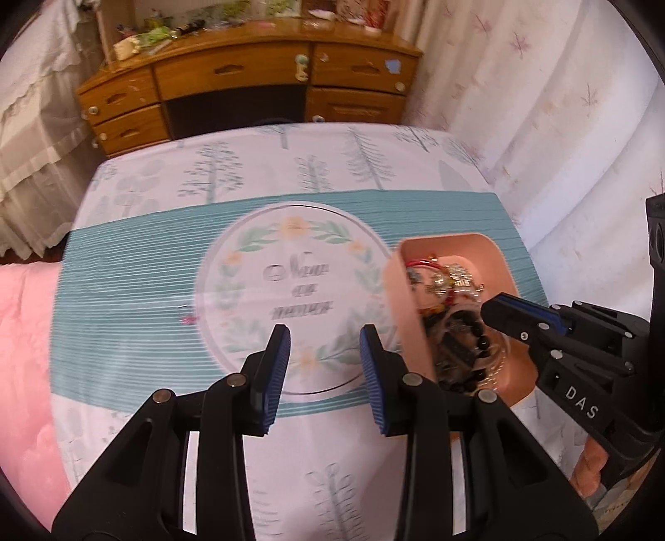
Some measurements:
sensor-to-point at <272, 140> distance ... 13.2 in.
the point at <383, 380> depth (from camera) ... 3.2 in.
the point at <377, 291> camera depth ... 9.5 in.
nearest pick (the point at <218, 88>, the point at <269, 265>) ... The point at <269, 265>.
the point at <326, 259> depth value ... 10.0 in.
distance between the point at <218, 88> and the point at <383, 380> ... 33.8 in.
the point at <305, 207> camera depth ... 11.1 in.
